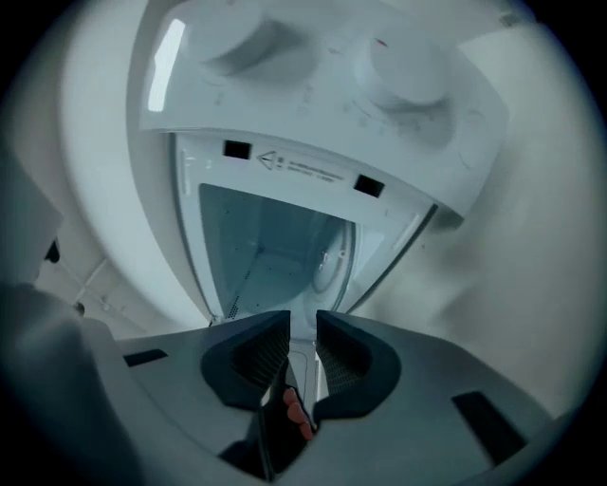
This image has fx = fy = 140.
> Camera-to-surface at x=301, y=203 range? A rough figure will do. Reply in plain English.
98 millimeters from the camera.
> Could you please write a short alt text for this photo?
A wide-angle view past dark gripper jaws toward an open white appliance with two round knobs.
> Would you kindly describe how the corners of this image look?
Dark, with heavy vignetting.
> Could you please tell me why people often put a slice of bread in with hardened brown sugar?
The sugar absorbs moisture from the bread and becomes soft again.
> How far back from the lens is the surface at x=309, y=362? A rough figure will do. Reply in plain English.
The surface at x=309, y=362 sits about 246 millimeters away.
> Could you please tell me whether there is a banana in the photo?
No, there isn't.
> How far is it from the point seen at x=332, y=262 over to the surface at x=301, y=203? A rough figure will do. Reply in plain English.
Just about 170 millimeters.
